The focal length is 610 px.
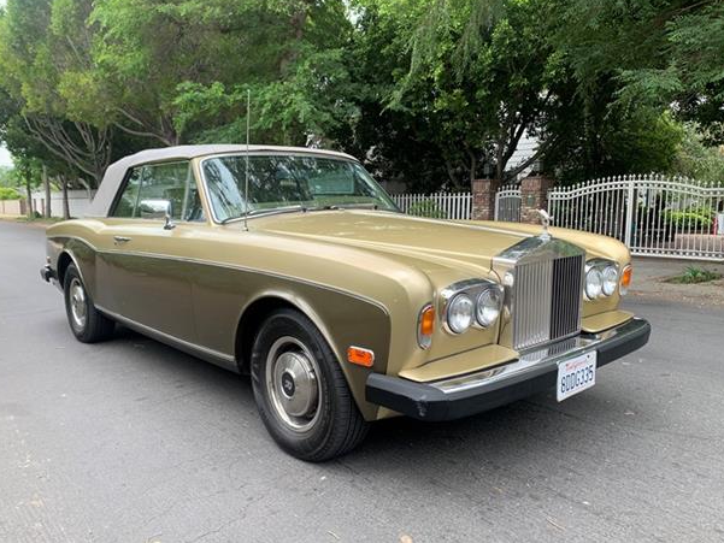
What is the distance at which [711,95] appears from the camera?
1144 centimetres

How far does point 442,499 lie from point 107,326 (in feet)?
13.1

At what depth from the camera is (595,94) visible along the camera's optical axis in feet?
49.5

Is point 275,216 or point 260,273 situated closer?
point 260,273

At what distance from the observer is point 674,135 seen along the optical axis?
19331mm

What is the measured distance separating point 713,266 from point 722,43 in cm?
464

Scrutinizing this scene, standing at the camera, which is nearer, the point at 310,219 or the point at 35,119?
the point at 310,219

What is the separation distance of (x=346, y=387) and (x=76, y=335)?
4058 millimetres

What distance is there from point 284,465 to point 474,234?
175 cm

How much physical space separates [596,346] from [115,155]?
3097cm

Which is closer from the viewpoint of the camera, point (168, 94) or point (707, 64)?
point (707, 64)

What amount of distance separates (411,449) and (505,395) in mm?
867

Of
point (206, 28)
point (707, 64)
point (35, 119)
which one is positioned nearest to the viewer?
point (707, 64)

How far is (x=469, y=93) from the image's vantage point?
15875 millimetres

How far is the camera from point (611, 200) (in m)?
13.8

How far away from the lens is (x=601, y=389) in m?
4.34

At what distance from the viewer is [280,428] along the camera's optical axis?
3.38 metres

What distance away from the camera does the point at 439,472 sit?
3125 mm

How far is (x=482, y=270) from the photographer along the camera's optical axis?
306 cm

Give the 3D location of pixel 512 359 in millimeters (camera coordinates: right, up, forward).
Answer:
(725, -424, 2942)

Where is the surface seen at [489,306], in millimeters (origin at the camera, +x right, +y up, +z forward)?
(618, -169, 2956)

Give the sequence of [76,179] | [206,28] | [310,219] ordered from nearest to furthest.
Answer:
[310,219] → [206,28] → [76,179]

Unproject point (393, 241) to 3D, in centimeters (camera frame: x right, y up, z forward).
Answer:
(18, 17, 349)
